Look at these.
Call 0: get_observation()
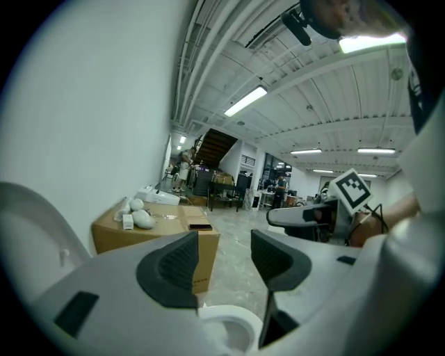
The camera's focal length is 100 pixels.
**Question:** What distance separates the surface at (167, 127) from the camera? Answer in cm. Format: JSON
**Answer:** {"estimate_cm": 263}

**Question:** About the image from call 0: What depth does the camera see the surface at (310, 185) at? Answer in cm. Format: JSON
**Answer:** {"estimate_cm": 433}

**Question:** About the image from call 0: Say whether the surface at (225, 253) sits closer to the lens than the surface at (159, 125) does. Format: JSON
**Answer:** {"estimate": true}

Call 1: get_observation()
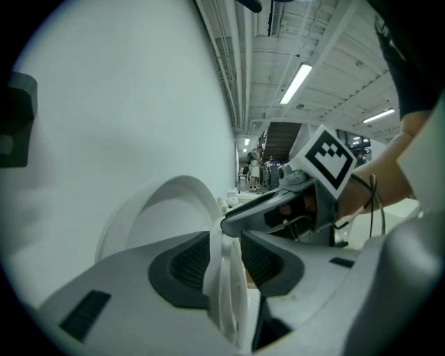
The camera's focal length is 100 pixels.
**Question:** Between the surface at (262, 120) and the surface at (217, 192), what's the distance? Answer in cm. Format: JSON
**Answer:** {"estimate_cm": 306}

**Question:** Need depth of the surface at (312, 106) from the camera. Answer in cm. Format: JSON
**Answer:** {"estimate_cm": 222}

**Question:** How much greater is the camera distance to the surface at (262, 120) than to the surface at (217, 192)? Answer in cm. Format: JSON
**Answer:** {"estimate_cm": 185}

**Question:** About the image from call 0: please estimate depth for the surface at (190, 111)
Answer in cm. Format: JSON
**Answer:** {"estimate_cm": 233}

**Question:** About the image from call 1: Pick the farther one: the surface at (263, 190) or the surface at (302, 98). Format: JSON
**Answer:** {"estimate": "surface at (263, 190)"}

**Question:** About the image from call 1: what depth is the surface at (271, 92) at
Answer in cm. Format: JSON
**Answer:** {"estimate_cm": 197}

